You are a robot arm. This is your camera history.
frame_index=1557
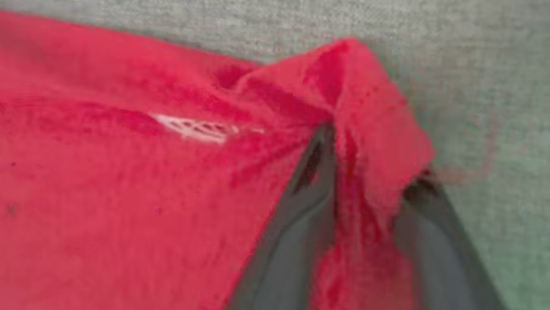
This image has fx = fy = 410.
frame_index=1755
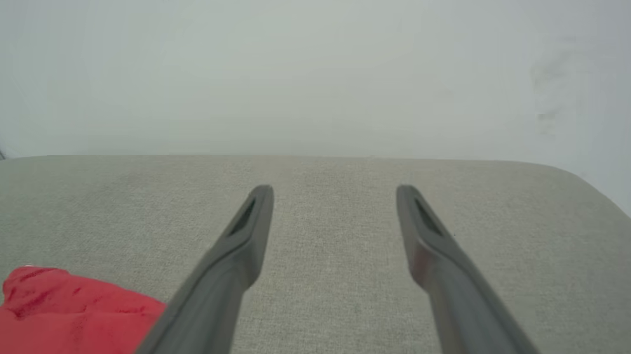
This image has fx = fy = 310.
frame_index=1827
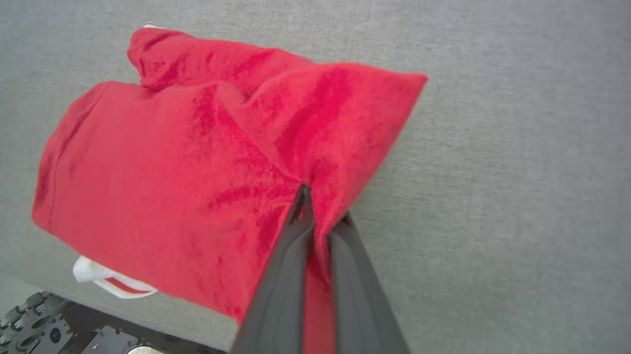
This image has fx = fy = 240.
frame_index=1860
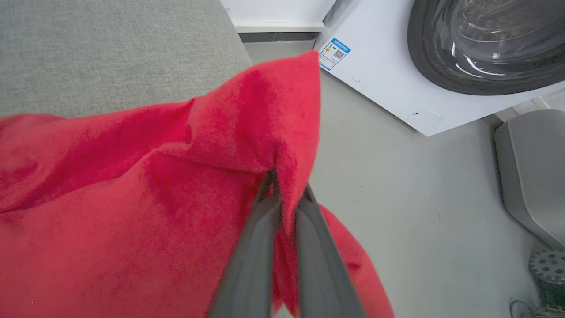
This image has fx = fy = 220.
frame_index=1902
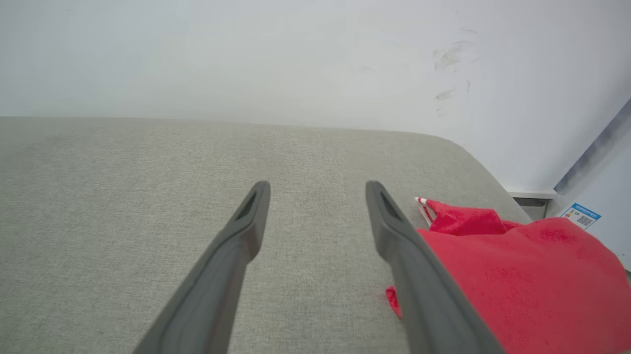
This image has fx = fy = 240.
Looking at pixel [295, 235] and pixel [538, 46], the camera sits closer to pixel [295, 235].
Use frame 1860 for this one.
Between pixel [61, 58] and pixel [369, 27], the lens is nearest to pixel [61, 58].
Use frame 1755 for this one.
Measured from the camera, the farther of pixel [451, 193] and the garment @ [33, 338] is pixel [451, 193].
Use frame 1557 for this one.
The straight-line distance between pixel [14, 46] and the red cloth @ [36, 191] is 0.039 meters.
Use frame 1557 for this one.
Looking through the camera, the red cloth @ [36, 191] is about 0.123 meters away.
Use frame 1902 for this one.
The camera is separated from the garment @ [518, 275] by 0.191 meters.
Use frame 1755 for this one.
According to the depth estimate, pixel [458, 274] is 0.070 meters from the camera.
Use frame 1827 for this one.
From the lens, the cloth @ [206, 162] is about 0.129 meters away.
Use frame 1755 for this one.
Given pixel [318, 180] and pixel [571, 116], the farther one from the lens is pixel [571, 116].
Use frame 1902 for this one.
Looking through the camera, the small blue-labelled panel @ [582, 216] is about 0.709 meters away.
